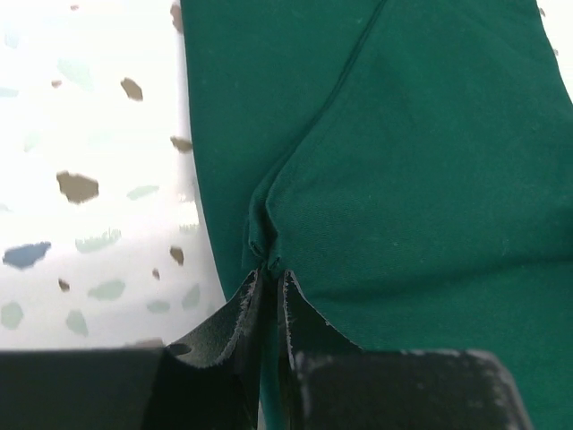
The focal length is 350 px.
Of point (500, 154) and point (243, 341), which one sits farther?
point (500, 154)

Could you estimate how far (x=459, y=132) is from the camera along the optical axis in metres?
0.231

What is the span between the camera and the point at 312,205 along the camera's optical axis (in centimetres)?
19.3

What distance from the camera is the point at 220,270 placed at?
0.612ft

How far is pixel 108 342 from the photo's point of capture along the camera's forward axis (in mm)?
172

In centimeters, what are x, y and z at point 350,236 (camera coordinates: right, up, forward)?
(3.3, -1.1, 19.8)

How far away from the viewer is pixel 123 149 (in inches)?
7.11

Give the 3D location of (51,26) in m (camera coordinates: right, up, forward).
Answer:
(-0.122, 0.097, 0.174)

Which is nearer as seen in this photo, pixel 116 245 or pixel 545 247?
pixel 116 245

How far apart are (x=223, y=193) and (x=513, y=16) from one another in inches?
10.37

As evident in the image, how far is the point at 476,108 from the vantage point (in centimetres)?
23.8

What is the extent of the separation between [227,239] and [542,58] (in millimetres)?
276

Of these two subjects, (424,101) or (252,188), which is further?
(424,101)

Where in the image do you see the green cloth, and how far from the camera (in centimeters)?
(403, 179), 21.5 centimeters

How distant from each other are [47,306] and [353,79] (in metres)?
0.208

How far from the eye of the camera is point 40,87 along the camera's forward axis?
0.171 metres

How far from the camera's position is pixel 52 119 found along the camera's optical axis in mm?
171

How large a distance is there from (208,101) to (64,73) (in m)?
0.071
